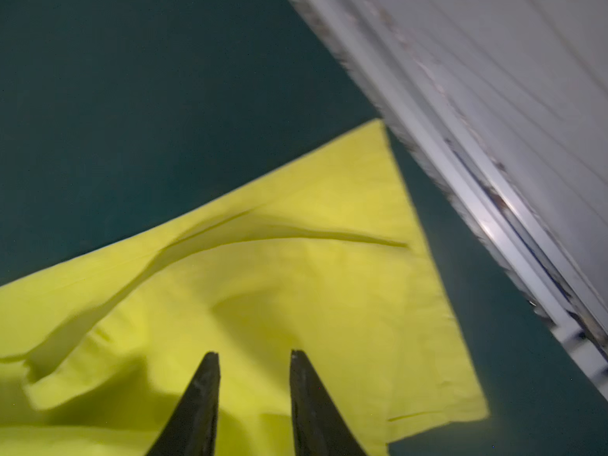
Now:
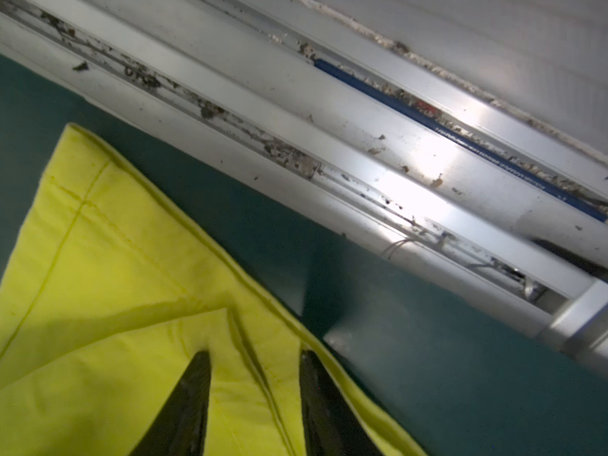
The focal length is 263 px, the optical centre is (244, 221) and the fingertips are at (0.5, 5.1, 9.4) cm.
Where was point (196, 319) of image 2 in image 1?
[387, 248]
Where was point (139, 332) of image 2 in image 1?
[347, 243]
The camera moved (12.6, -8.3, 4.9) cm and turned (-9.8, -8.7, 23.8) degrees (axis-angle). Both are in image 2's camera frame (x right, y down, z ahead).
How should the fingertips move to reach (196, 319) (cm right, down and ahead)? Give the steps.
In image 1: (387, 248)
Lens distortion: small
Without the rotation = (387, 248) rotated by (9.8, 8.7, -23.8) degrees = (435, 128)
Shift in x = 435 − 196 = 239 px
Pixels from centre = 435 − 244 = 191 px
Depth = (focal length × move right − pixels from centre × move ahead) ÷ shift = (263 × 12.6 − 191 × 4.9) ÷ 239 = (3313.8 − 935.9) ÷ 239 = 2377.9 ÷ 239 = 9.9 cm
Right of the camera ≈ -1.8 cm
Down from the camera ≈ 3.5 cm
Offset = (right, down, depth) − fingertips = (-1.8, 3.5, 9.9) − (0.5, 5.1, 9.4) = (-2.3, -1.6, 0.5) cm
Would closing now pinch that exact spot? maybe
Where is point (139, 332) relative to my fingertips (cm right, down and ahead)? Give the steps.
In image 1: (347, 243)
Lens distortion: small
Without the rotation = (347, 243) rotated by (9.8, 8.7, -23.8) degrees = (388, 143)
Shift in x = 388 − 139 = 249 px
Pixels from centre = 388 − 244 = 144 px
Depth = (focal length × move right − pixels from centre × move ahead) ÷ shift = (263 × 12.6 − 144 × 4.9) ÷ 249 = (3313.8 − 705.6) ÷ 249 = 2608.2 ÷ 249 = 10.5 cm
Right of the camera ≈ -4.2 cm
Down from the camera ≈ 4.1 cm
Offset = (right, down, depth) − fingertips = (-4.2, 4.1, 10.5) − (0.5, 5.1, 9.4) = (-4.7, -1.0, 1.1) cm
Would closing now pinch that exact spot? maybe
